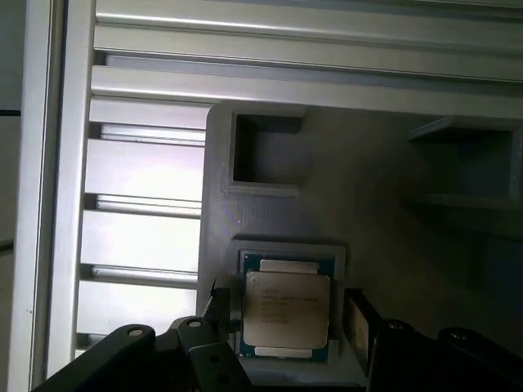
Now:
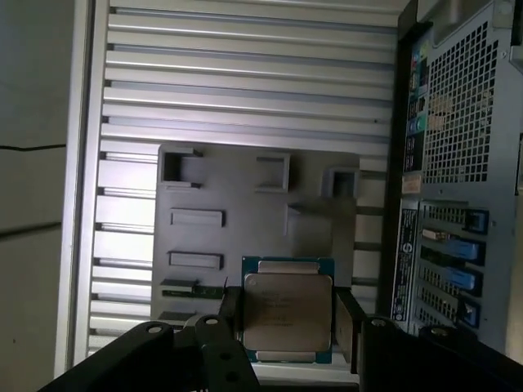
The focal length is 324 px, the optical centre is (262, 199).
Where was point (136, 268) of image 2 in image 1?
hidden
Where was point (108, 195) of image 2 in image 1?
[105, 210]
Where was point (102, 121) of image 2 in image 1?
[94, 62]
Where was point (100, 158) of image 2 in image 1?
[89, 136]
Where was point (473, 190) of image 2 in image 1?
out of view
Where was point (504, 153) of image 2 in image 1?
out of view
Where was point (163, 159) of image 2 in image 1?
[234, 132]
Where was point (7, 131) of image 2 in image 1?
out of view
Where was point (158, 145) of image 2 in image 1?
[205, 110]
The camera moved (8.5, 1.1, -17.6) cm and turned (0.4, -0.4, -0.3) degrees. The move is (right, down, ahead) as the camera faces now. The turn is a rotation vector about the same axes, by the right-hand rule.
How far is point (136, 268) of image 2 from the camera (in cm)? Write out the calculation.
Match in image 1: hidden, so can't triangulate
Depth by eye ≈ 36.0 cm
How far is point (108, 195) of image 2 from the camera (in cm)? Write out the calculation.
Match in image 1: (105, 210)
Lens distortion: small
With the camera's turn undone = (105, 210) rotated by (-0.4, 0.4, 0.3) degrees = (108, 211)
Shift in y = 211 - 195 = 16 px
Pixels from centre = 211 - 199 = 12 px
Depth = (focal length · move down - pixels from centre · move ahead) / shift = (324 · 1.1 - 12 · (-17.6)) / 16 = (356.4 - (-211.2)) / 16 = 567.6 / 16 = 35.5 cm
